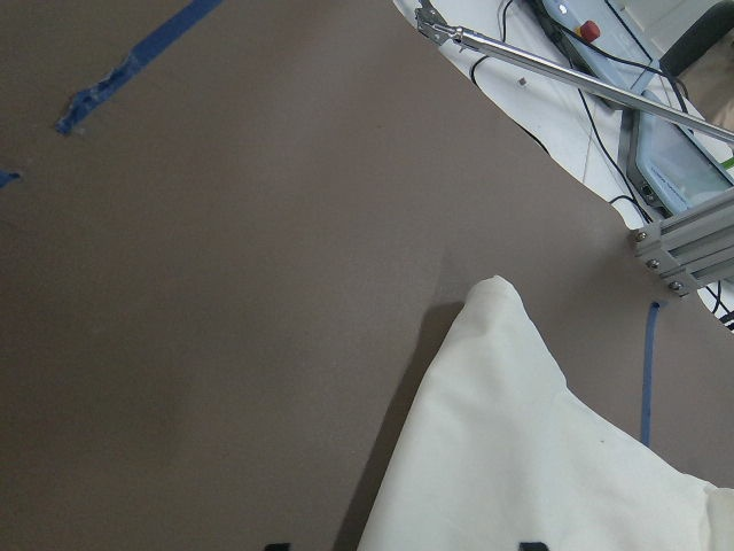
The spot at (588, 53) is at a depth of 76 cm.
The vector from the spot at (707, 167) to the spot at (672, 359) has a length of 60 cm.
From the viewpoint of this photo, the spot at (172, 284) is 23 cm away.
As for the spot at (707, 167) and the spot at (431, 99), the farther away is the spot at (707, 167).
